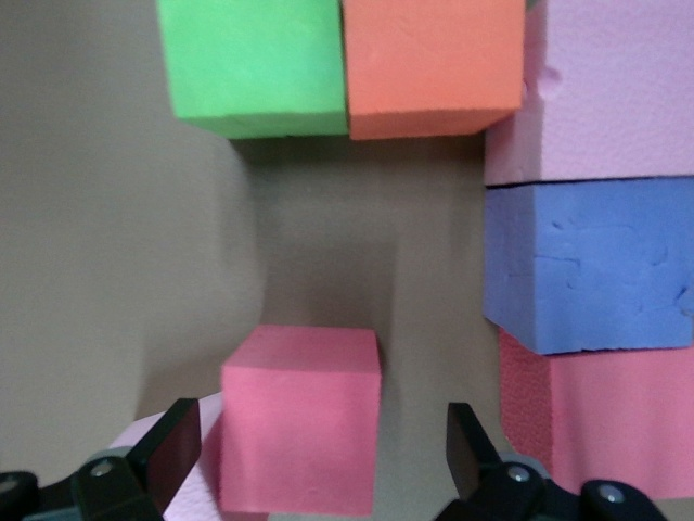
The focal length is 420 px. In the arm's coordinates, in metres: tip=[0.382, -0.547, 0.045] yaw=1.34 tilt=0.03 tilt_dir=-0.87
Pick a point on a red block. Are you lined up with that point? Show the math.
Red block: at (300, 418)
Going straight down, the gripper lands at: (323, 424)
Offset right in the image ≈ -0.008 m
Offset up in the image ≈ 0.006 m
Image right, in the arm's axes = (cos(yaw), sin(yaw)) = (cos(1.34), sin(1.34)) = (0.229, 0.973)
Image up, in the arm's axes = (-sin(yaw), cos(yaw)) = (-0.973, 0.229)
Move = offset right × image right + offset up × image up = -0.008 × (0.229, 0.973) + 0.006 × (-0.973, 0.229) = (-0.008, -0.006) m
Target = tip + move = (0.382, -0.547) + (-0.008, -0.006) = (0.374, -0.553) m
Distance to move = √((-0.008)² + (-0.006)²) = 0.010 m
Lined up (within 0.02 m)? 0.010 < 0.02, so yes
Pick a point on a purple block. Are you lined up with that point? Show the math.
Purple block: at (624, 103)
Going straight down, the gripper lands at: (323, 424)
Offset right in the image ≈ 0.104 m
Offset up in the image ≈ 0.116 m
Image right, in the arm's axes = (cos(yaw), sin(yaw)) = (cos(1.34), sin(1.34)) = (0.229, 0.973)
Image up, in the arm's axes = (-sin(yaw), cos(yaw)) = (-0.973, 0.229)
Move = offset right × image right + offset up × image up = 0.104 × (0.229, 0.973) + 0.116 × (-0.973, 0.229) = (-0.089, 0.128) m
Target = tip + move = (0.382, -0.547) + (-0.089, 0.128) = (0.293, -0.419) m
Distance to move = √((-0.089)² + 0.128²) = 0.156 m
Lined up (within 0.02 m)? 0.156 ≥ 0.02, so no
